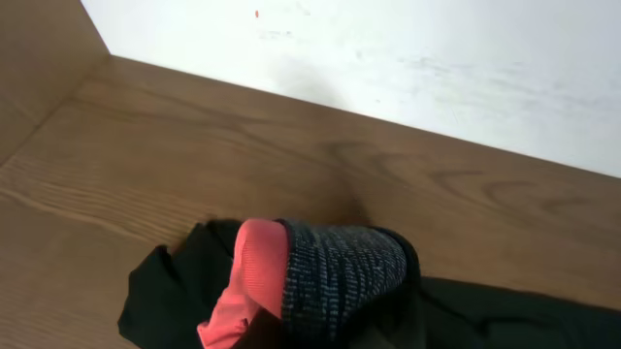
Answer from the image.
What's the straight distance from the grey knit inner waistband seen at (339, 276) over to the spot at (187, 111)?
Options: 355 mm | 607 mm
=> 607 mm
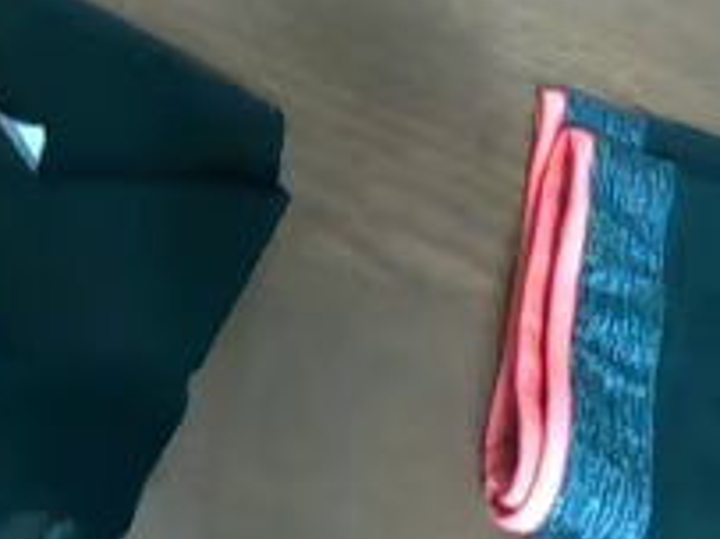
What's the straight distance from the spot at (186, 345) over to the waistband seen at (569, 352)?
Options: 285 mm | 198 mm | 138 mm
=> 138 mm
